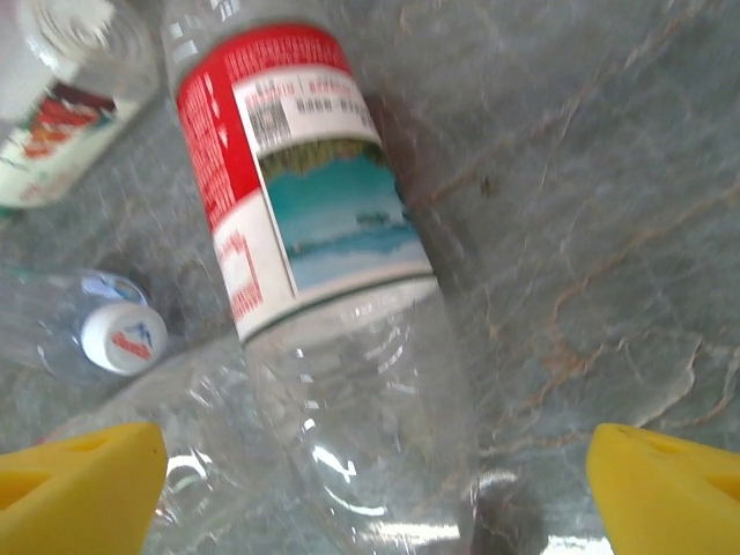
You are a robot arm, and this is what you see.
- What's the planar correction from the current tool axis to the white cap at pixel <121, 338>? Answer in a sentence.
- It's 11.3 centimetres to the left and 4.0 centimetres down in the gripper's frame.
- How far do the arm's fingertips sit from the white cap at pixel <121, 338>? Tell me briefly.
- About 15.5 centimetres straight-line.
